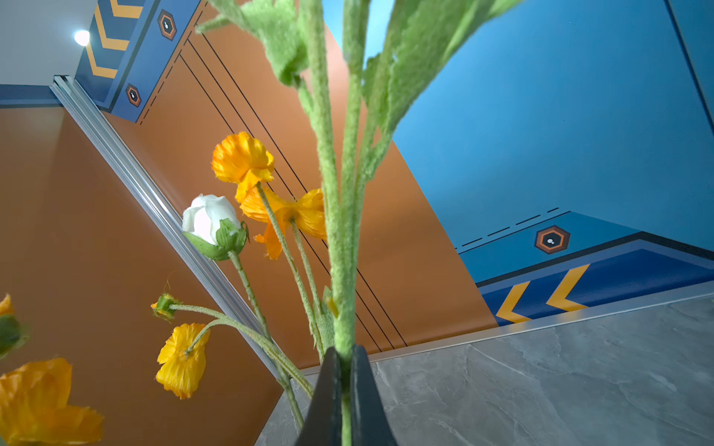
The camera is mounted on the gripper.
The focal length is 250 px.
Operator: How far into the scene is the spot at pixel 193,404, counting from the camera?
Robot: ~583 mm
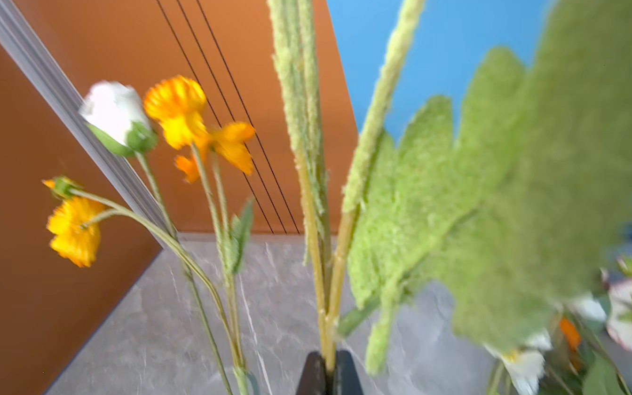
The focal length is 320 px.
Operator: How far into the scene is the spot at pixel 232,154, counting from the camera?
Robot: ~274 mm
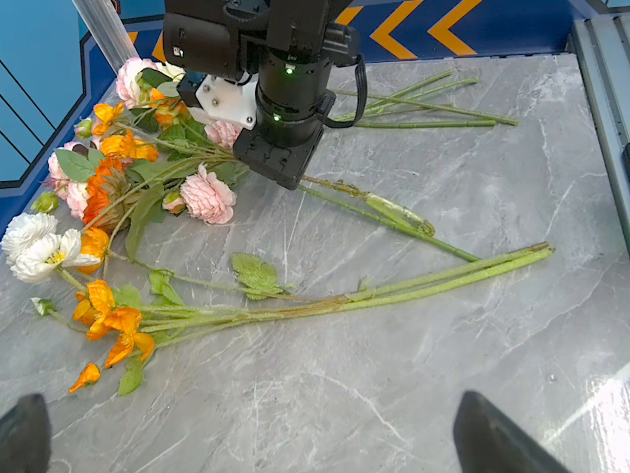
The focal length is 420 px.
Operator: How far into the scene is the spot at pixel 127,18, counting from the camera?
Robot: ~681 mm
